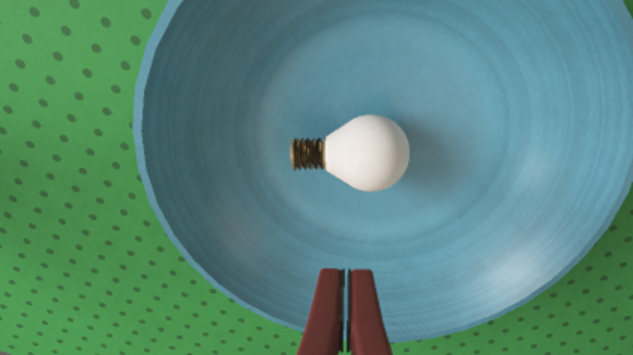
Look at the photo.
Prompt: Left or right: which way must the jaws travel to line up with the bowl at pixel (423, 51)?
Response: Right

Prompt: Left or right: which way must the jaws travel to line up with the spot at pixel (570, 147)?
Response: Right

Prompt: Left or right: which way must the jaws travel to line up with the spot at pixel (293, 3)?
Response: Left

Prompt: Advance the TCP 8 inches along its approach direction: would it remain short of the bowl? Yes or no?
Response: No

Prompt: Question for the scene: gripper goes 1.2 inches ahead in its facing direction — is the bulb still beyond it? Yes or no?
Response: Yes

